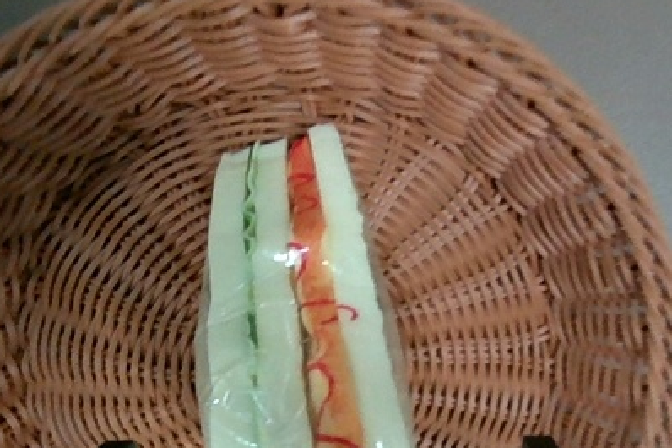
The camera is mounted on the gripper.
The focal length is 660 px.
Depth-wise, along the approach, the sandwich at (x=306, y=359) lies in front of the fingers by 1.5 inches.
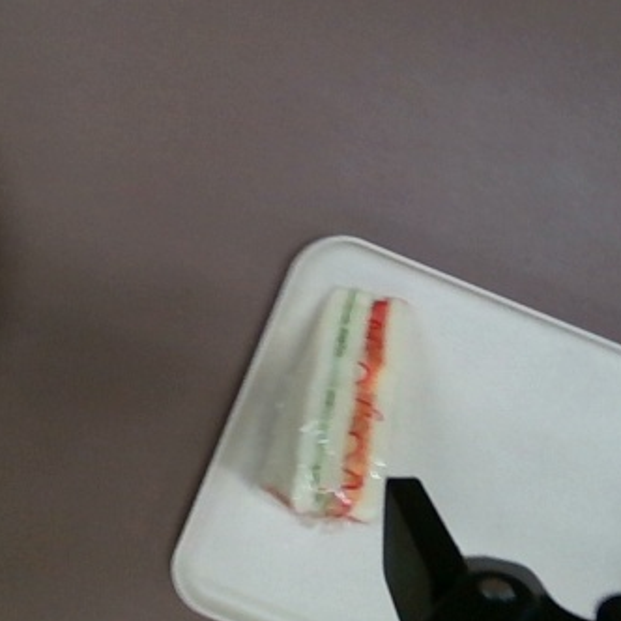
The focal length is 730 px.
Depth-wise, along the approach, the sandwich lies in front of the fingers by 11.0 inches.
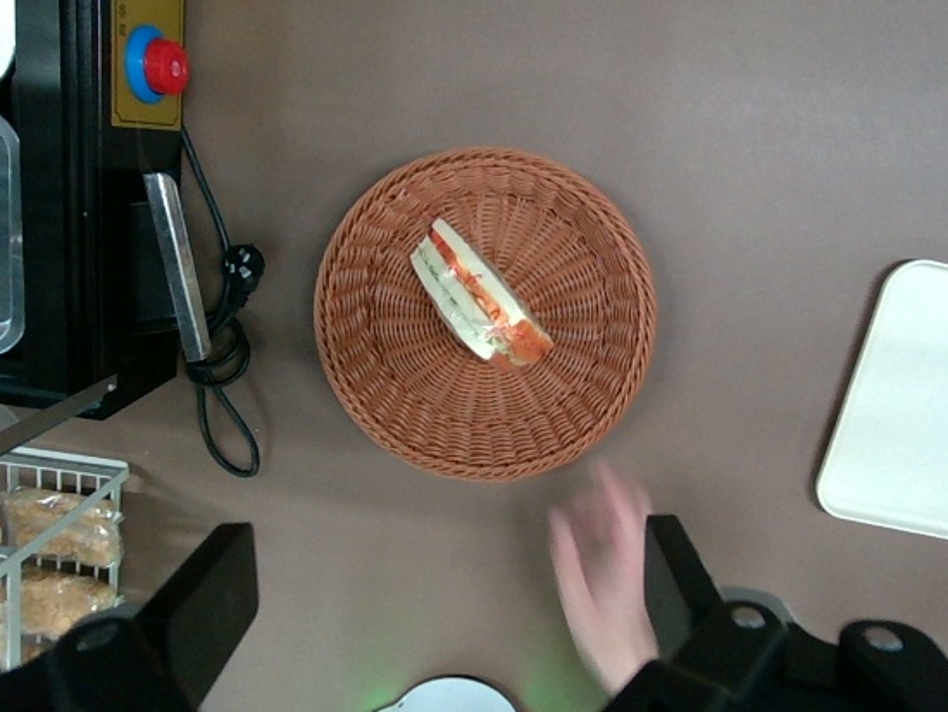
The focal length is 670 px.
Depth-wise, along the approach, the sandwich lies in front of the fingers by 15.0 inches.
